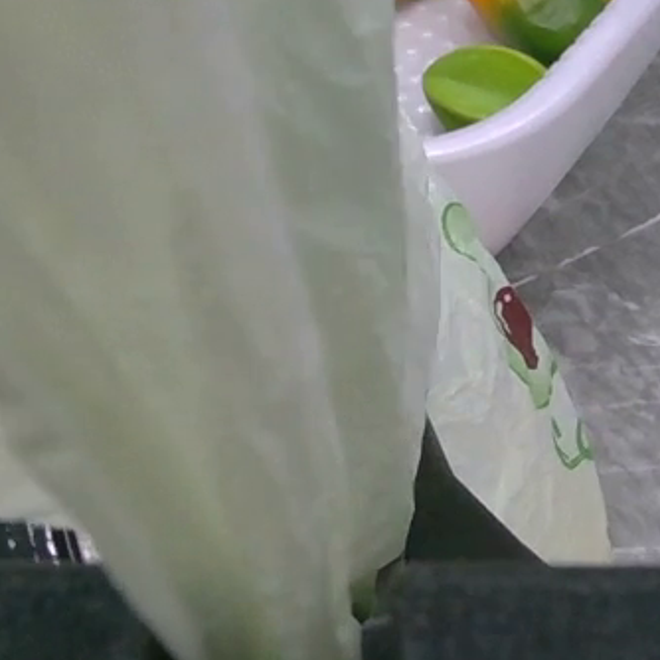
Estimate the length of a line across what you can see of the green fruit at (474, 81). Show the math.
Physical span ~ 6.2 cm
Edge pixels: (430, 106), (525, 53)
Apparent span = sqrt((525 - 430)**2 + (106 - 53)**2) = 109 px
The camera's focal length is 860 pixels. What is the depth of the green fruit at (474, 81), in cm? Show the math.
Depth = focal length * physical span / apparent span = 860 * 6.2 / 109 = 48.9 cm
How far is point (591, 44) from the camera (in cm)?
35.8
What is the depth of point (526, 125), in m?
0.35
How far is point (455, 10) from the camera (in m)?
0.58
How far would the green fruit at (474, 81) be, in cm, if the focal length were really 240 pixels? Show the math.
Depth = focal length * physical span / apparent span = 240 * 6.2 / 109 = 13.7 cm
